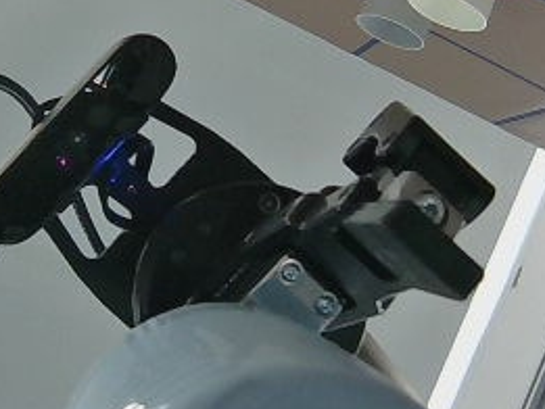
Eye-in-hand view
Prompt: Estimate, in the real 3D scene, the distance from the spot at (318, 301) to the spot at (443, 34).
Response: approx 1001 millimetres

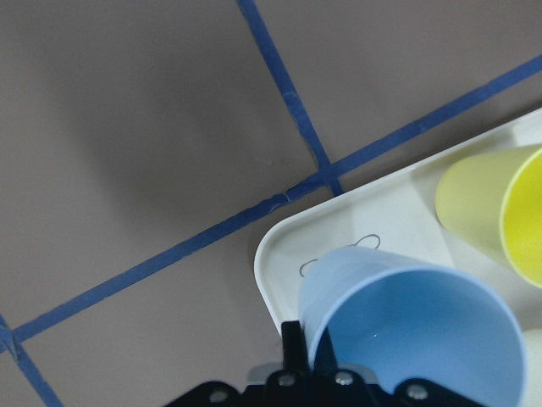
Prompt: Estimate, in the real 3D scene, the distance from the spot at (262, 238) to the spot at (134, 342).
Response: approx 109 millimetres

